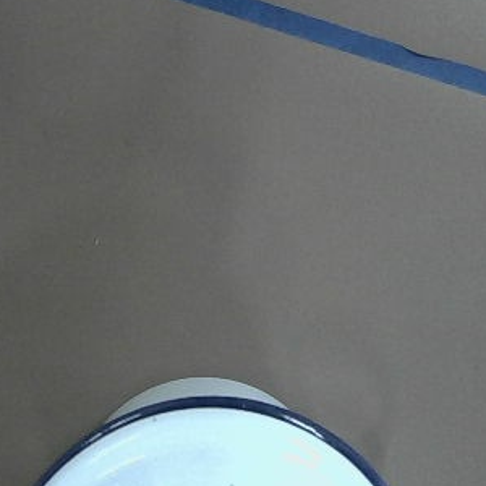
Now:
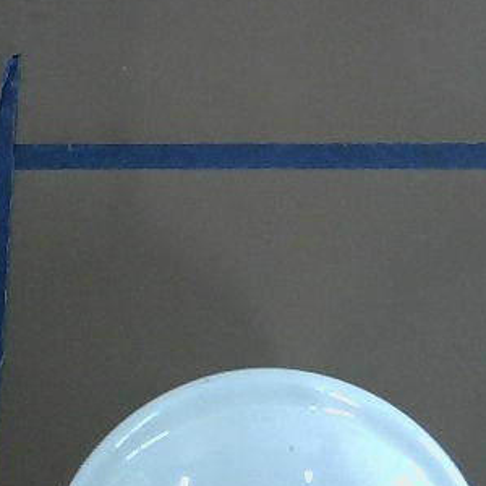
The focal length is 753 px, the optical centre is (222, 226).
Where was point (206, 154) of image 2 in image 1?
out of view
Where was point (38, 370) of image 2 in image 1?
out of view
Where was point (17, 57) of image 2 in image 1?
out of view
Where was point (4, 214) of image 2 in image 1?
out of view
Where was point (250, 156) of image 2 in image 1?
out of view
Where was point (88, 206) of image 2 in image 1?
out of view
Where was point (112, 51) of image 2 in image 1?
out of view
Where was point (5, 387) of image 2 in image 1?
out of view
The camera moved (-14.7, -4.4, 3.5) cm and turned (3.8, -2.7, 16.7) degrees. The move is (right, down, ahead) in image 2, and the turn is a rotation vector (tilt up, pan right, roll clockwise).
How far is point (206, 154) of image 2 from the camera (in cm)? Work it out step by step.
Same point in image 1: out of view, so can't triangulate
Depth ≈ 27.8 cm
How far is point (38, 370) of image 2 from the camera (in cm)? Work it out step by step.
Same point in image 1: out of view, so can't triangulate
Depth ≈ 26.7 cm
